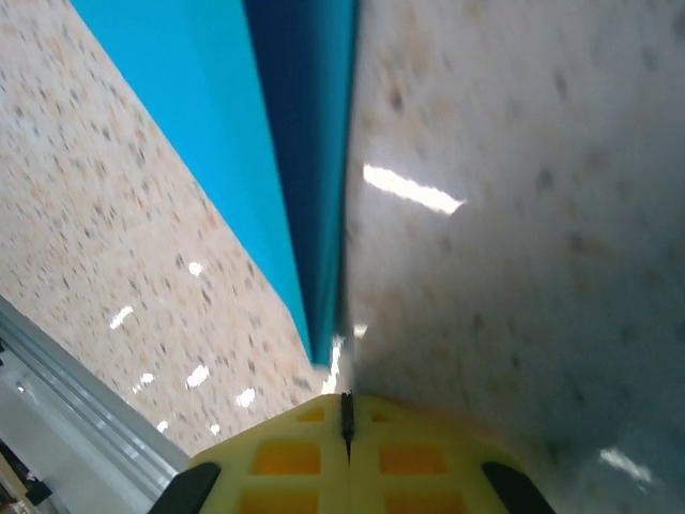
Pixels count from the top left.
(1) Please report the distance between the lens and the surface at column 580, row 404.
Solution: It's roughly 0.063 metres from the lens.
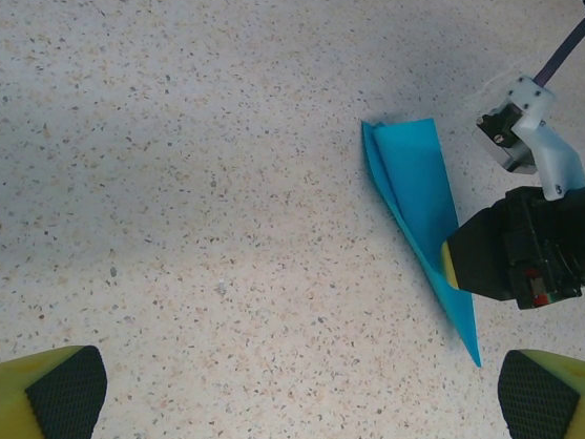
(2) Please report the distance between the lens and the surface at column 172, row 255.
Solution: It's roughly 0.252 metres from the lens.
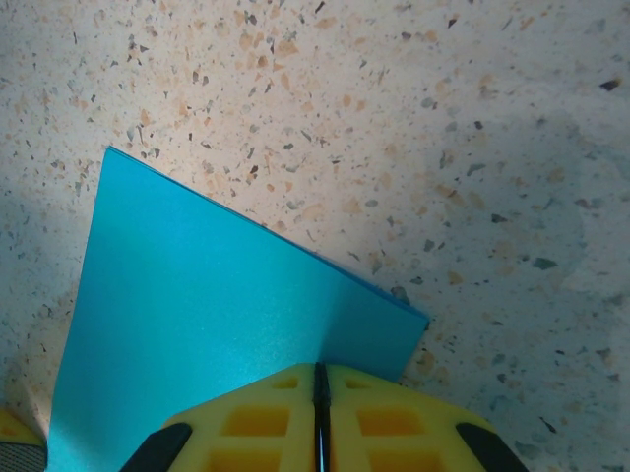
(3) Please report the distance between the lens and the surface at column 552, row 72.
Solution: It's roughly 0.067 metres from the lens.
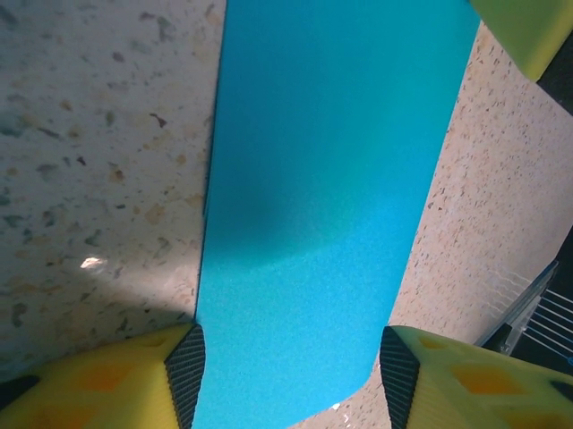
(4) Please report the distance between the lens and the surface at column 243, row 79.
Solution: It's roughly 0.071 metres from the lens.
